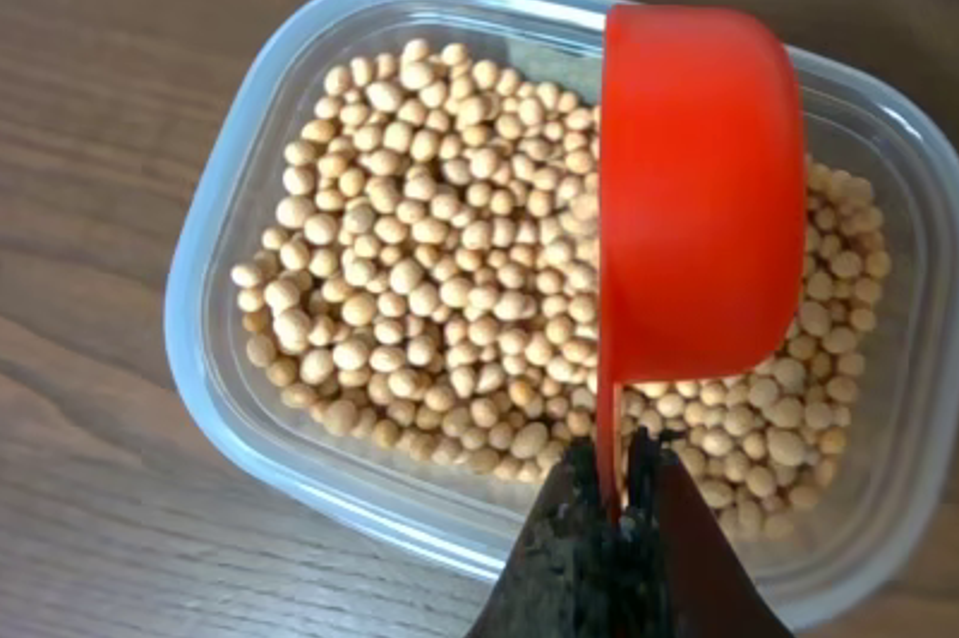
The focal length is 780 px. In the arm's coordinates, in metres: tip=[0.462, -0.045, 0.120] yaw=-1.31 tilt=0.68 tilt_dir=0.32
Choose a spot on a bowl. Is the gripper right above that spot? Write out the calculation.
Bowl: pixel (449, 512)
Spot straight below the gripper: (613, 479)
Offset right in the picture ≈ -0.032 m
Offset up in the picture ≈ -0.004 m
Picture right, in the arm's axes = (cos(yaw), sin(yaw)) = (cos(-1.31), sin(-1.31)) = (0.258, -0.966)
Picture up, in the arm's axes = (-sin(yaw), cos(yaw)) = (0.966, 0.258)
Move = offset right * picture right + offset up * picture up = -0.032 * (0.258, -0.966) + (-0.004) * (0.966, 0.258) = (-0.012, 0.030) m
New position = tip + move = (0.462, -0.045) + (-0.012, 0.030) = (0.450, -0.015) m
Length of the move = sqrt((-0.012)^2 + 0.030^2) = 0.032 m
Lined up (within 0.02 m)? 0.032 >= 0.02, so no
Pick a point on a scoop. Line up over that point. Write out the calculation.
Scoop: pixel (701, 181)
Spot straight below the gripper: (613, 479)
Offset right in the picture ≈ 0.014 m
Offset up in the picture ≈ 0.043 m
Picture right, in the arm's axes = (cos(yaw), sin(yaw)) = (cos(-1.31), sin(-1.31)) = (0.258, -0.966)
Picture up, in the arm's axes = (-sin(yaw), cos(yaw)) = (0.966, 0.258)
Move = offset right * picture right + offset up * picture up = 0.014 * (0.258, -0.966) + 0.043 * (0.966, 0.258) = (0.045, -0.002) m
New position = tip + move = (0.462, -0.045) + (0.045, -0.002) = (0.507, -0.047) m
Length of the move = sqrt(0.045^2 + (-0.002)^2) = 0.045 m
Already lined up (within 0.02 m)? 0.045 >= 0.02, so no
